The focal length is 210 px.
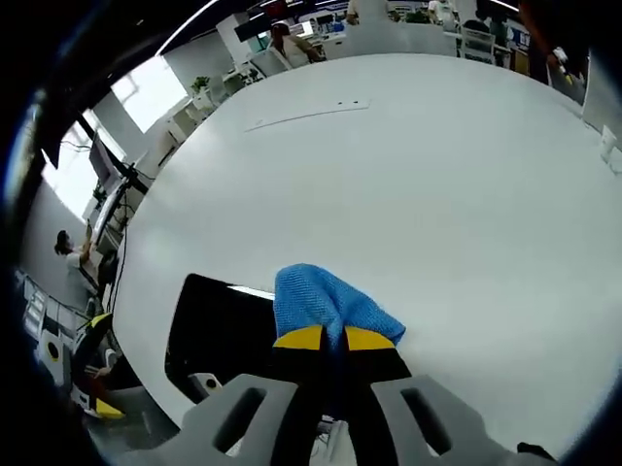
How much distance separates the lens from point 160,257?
28.8cm

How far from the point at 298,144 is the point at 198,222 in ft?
0.695

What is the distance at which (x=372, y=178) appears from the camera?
22.9 centimetres

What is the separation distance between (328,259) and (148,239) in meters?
0.435

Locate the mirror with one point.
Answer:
[219,335]

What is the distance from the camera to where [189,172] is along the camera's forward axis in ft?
1.419

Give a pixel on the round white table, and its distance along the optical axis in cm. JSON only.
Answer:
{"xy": [408, 184], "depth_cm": 20.9}

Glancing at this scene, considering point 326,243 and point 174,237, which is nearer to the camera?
point 326,243

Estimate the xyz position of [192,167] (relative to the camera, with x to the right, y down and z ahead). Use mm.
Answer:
(-336, -179, 438)

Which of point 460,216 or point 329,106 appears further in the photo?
point 329,106

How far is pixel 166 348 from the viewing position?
0.609 ft

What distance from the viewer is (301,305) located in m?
0.114

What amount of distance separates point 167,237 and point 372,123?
1.388ft

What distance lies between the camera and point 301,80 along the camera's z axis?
57.8 centimetres

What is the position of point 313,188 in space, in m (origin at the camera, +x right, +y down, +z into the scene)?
(-0.009, -0.057, 0.247)

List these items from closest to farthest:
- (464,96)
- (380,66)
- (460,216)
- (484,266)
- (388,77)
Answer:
(484,266)
(460,216)
(464,96)
(388,77)
(380,66)

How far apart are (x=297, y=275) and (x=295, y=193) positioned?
5.95 inches

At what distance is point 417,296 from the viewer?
14.9 centimetres

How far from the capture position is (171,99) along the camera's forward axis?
110.60 inches

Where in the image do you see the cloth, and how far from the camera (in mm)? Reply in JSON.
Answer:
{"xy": [326, 303], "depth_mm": 109}
